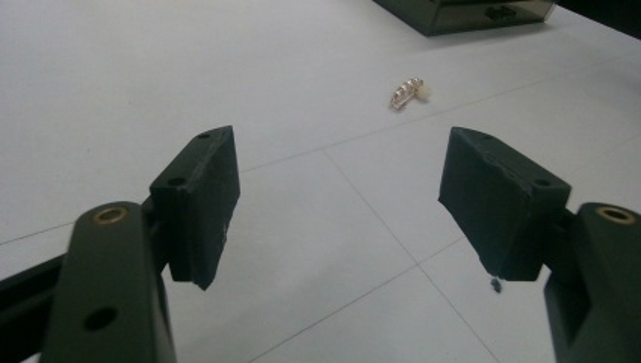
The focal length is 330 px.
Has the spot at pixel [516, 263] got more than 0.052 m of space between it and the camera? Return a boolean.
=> true
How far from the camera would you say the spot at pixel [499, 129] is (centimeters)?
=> 25.9
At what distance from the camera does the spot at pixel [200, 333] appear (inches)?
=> 5.1
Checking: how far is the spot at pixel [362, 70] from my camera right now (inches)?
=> 11.4
